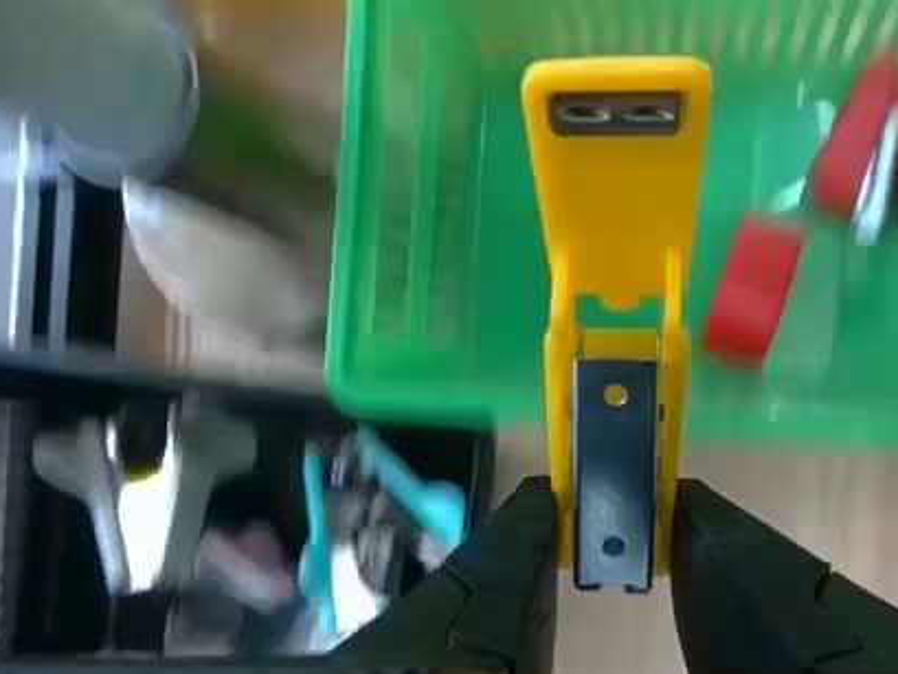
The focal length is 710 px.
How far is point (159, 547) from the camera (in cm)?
20.3
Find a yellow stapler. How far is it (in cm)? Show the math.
Pixel: (613, 286)
Opposite edges: (615, 58), (615, 587)
Size in pixels = 587 − 58 = 529 px
Real size ≈ 6.3 cm
Depth = focal length × real size / size in pixels = 710 × 6.3 / 529 = 8.5 cm
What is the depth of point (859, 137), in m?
0.181
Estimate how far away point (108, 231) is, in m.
0.229
